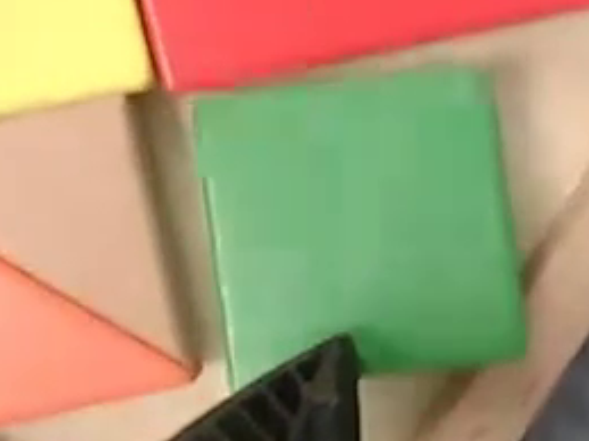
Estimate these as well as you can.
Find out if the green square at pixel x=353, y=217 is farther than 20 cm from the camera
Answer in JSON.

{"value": false}

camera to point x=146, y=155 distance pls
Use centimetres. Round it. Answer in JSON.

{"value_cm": 13}

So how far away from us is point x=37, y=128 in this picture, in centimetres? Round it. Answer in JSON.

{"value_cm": 13}

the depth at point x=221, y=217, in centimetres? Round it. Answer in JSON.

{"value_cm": 13}

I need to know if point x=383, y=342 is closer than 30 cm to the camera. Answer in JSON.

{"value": true}

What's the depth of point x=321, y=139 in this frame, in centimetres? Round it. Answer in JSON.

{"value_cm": 13}

